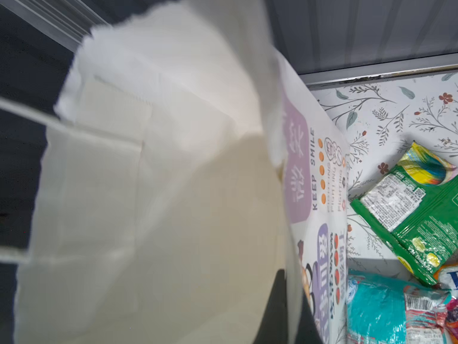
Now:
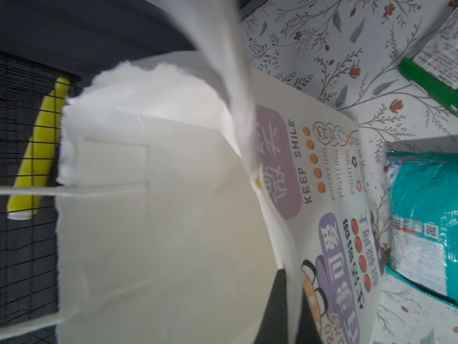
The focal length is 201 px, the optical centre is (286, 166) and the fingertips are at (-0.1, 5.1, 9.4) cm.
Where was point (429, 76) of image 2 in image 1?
[372, 216]
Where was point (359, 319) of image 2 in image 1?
out of view
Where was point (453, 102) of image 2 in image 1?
[388, 240]
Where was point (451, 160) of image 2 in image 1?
[390, 285]
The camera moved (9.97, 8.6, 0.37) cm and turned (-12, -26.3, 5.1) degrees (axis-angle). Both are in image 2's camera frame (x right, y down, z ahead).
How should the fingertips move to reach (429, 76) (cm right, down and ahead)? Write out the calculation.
Match in image 1: (372, 216)
Lens distortion: small, but non-square pixels can throw off triangulation
Estimated depth ≈ 21.0 cm
Right of the camera ≈ 14.9 cm
Down from the camera ≈ -8.8 cm
Offset = (right, down, depth) - fingertips = (14.9, -8.8, 21.0) - (-0.1, 5.1, 9.4) = (15.0, -13.9, 11.6) cm
Between the fingers? no
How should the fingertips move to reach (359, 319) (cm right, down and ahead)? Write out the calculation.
Match in image 1: out of view, so can't triangulate
Estimated depth ≈ 16.3 cm
Right of the camera ≈ 5.9 cm
Down from the camera ≈ 11.6 cm
Offset = (right, down, depth) - fingertips = (5.9, 11.6, 16.3) - (-0.1, 5.1, 9.4) = (6.0, 6.5, 6.9) cm
Between the fingers? no
